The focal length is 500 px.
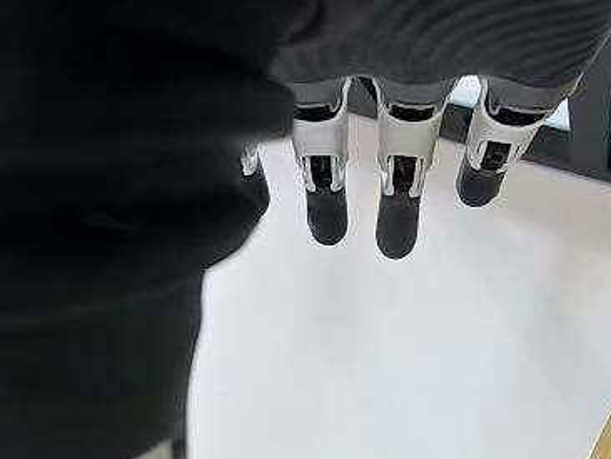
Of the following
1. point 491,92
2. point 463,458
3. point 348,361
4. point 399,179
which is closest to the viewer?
point 491,92

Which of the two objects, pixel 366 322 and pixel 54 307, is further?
pixel 366 322

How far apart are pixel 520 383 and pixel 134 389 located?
35.7cm

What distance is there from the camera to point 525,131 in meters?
0.125

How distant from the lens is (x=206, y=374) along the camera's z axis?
51.0 centimetres

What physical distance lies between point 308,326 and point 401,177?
1.079 feet

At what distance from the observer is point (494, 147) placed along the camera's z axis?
135mm

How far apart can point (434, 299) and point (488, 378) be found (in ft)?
0.245

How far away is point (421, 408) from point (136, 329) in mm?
374

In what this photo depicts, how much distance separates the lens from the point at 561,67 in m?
0.076

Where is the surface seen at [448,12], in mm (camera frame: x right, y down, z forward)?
(17, -26, 60)

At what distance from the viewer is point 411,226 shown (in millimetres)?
170

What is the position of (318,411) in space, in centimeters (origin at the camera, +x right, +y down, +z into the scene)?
(1.2, 15.9, 43.4)

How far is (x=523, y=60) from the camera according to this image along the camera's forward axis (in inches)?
2.83

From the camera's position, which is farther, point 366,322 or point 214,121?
point 366,322

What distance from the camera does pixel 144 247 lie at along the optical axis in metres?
0.051

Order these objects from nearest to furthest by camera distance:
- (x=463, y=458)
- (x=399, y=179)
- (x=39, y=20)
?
(x=39, y=20) < (x=399, y=179) < (x=463, y=458)

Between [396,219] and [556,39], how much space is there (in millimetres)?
101

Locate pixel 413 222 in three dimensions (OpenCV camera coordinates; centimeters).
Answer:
(3.7, -0.2, 16.9)

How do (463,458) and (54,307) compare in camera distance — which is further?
(463,458)

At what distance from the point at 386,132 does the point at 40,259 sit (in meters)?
0.103

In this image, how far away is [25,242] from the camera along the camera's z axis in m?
0.047

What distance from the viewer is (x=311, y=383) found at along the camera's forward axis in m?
0.445
